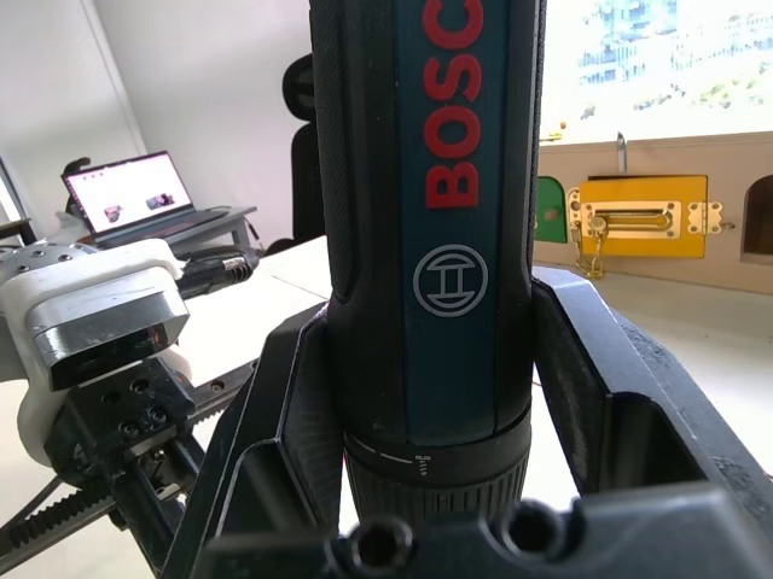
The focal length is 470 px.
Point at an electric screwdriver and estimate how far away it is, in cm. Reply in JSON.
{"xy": [428, 83], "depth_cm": 6.2}
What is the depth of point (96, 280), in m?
0.15
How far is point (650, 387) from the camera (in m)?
0.06
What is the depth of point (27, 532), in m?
0.16
